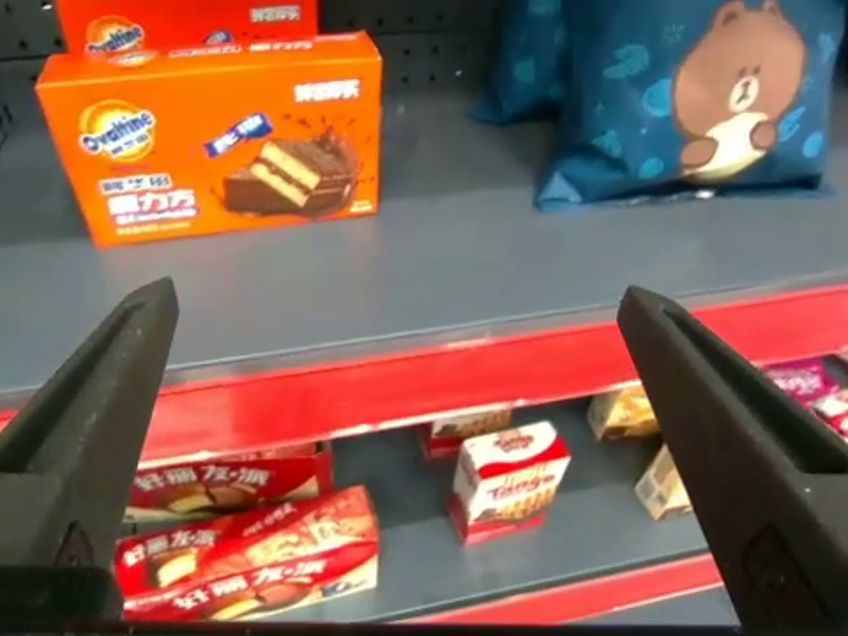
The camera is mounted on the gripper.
> Width across the orange box at (214, 133), please. Report lengths in millimeters.
Roughly 103 mm.
> Could you tell me how long the orange box at (214, 133) is in the real world? Report lengths in millimeters.
Roughly 174 mm.
> Camera-to-orange box at (214, 133) range? Report lengths in millimeters.
Roughly 314 mm.
